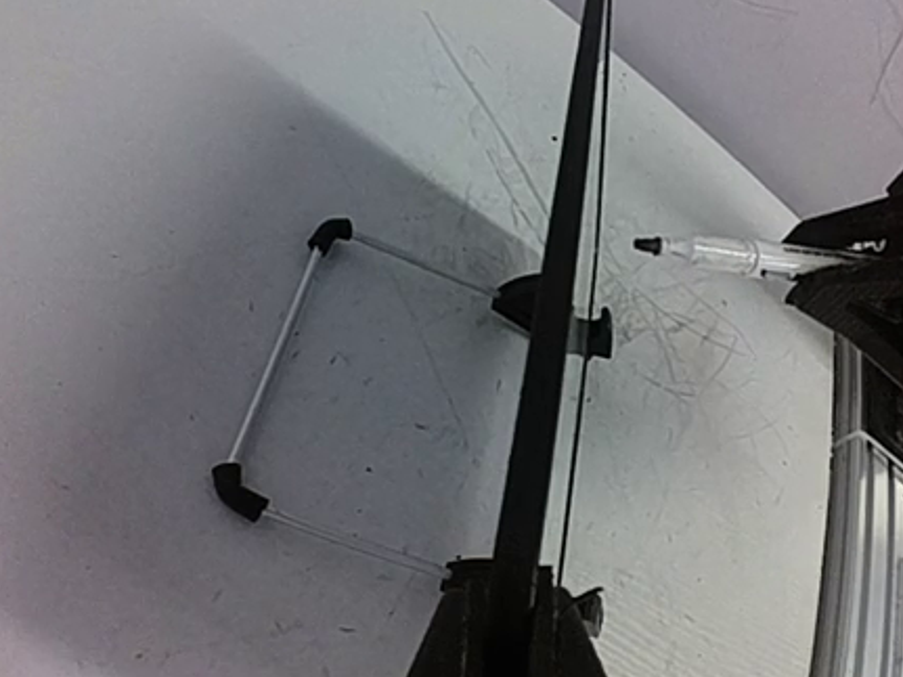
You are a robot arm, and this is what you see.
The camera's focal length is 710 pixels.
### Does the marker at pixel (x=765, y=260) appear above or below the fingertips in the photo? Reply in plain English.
In the photo, the marker at pixel (x=765, y=260) is above the fingertips.

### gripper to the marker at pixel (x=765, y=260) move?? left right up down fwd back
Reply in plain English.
The gripper-frame move from the fingertips to the marker at pixel (x=765, y=260) is 2.6in right, 0.3in up and 3.9in forward.

